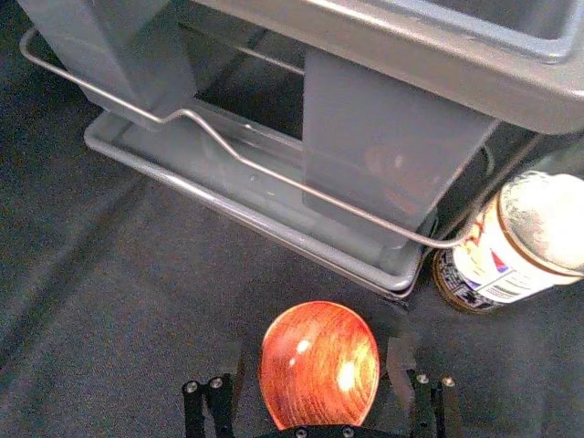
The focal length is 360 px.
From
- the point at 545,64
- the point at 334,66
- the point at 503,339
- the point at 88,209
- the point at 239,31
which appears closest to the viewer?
the point at 545,64

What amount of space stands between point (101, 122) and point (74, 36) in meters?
0.09

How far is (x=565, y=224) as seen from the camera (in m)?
0.12

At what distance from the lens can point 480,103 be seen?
8.3 cm

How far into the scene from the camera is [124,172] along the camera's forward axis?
247 mm

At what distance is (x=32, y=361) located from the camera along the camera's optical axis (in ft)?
0.66

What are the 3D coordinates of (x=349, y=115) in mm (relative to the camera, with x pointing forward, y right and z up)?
(121, 19, 35)

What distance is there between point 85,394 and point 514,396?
0.766 feet

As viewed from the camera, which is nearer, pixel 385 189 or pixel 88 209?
pixel 385 189

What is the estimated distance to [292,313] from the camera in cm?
18.0

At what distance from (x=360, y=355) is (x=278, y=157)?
13.7cm

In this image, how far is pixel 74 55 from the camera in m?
0.18

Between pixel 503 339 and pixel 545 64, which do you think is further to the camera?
pixel 503 339

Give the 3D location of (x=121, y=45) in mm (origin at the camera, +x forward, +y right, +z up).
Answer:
(162, -77, 79)

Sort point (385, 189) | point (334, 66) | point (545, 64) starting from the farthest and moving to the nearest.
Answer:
point (385, 189) > point (334, 66) > point (545, 64)

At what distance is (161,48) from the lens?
0.598 feet

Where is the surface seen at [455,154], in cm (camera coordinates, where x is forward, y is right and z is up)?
(10.9, 5.0, 2.0)

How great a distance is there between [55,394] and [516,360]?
0.839ft

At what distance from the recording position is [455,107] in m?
0.10

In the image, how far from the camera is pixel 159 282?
0.710ft

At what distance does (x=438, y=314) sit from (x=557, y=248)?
0.09 m

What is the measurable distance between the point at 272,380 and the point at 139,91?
16.0 cm

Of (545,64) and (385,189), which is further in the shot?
(385,189)
